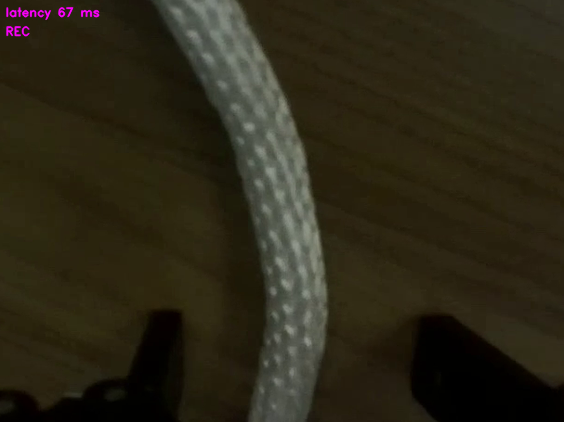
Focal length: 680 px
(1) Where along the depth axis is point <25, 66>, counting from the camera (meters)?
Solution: 0.139m, roughly.
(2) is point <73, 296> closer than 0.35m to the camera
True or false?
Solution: true
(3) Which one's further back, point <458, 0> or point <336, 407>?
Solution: It would be point <336, 407>.
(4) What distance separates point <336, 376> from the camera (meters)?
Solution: It's about 0.172m away.
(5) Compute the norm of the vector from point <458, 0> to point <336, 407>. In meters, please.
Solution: Roughly 0.099m.
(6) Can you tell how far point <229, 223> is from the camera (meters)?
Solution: Depth: 0.155m.
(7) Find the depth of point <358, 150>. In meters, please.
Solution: Roughly 0.154m from the viewpoint.
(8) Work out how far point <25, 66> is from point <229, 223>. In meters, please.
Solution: Around 0.056m.
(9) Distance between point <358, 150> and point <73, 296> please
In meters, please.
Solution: It's about 0.073m.
